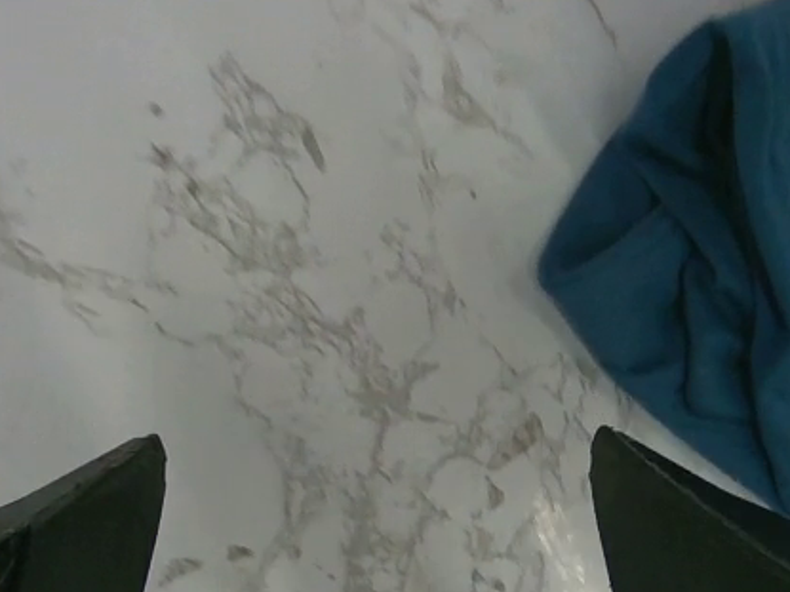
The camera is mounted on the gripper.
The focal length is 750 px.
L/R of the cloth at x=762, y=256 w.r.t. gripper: right
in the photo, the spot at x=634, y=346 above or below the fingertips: above
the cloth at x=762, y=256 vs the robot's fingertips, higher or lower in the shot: higher
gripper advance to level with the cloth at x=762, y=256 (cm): 9.5
